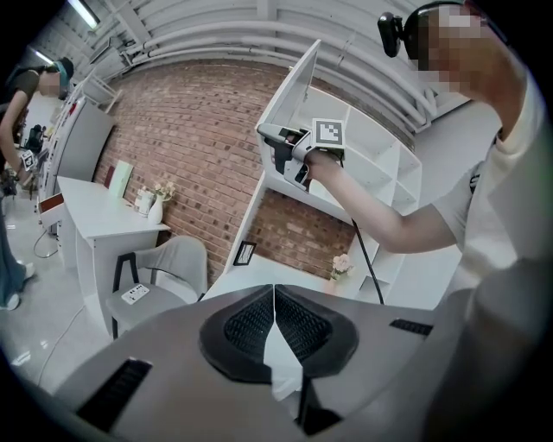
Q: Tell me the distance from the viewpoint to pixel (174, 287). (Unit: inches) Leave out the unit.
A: 27.4
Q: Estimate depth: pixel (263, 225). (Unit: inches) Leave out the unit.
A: 34.5
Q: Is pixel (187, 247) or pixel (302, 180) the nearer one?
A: pixel (302, 180)
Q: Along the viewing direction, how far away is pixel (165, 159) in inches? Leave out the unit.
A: 32.2
